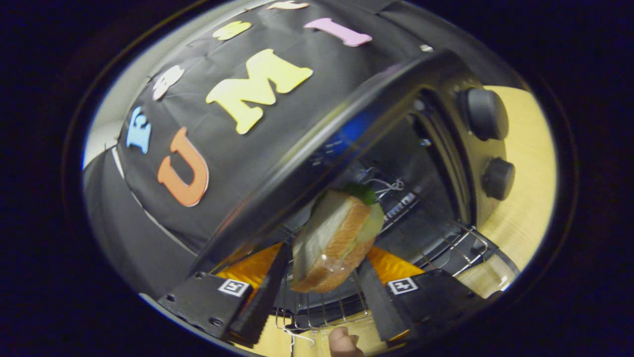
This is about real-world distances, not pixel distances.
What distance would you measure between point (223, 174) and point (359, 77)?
0.59 meters

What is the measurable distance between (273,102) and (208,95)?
0.31 metres

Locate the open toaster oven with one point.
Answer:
(346,123)

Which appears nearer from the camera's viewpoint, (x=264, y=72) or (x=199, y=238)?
(x=264, y=72)

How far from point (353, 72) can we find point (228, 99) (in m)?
0.46

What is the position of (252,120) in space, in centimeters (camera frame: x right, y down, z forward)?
(-22.1, -22.4, 43.9)

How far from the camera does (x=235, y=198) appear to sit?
0.47 meters

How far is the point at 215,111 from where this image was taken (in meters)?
0.43

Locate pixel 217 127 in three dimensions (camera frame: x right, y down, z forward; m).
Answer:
(-0.363, -0.216, 0.435)

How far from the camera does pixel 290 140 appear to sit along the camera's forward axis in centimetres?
45.1

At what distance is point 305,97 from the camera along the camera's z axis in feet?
1.42

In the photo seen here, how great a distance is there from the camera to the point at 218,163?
17.73 inches

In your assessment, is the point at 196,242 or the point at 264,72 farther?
the point at 196,242

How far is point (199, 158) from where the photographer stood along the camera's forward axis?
1.450 ft

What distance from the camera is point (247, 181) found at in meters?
0.46

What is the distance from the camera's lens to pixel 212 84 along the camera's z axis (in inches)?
15.84

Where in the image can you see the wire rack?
(445, 253)

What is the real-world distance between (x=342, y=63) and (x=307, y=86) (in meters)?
0.17
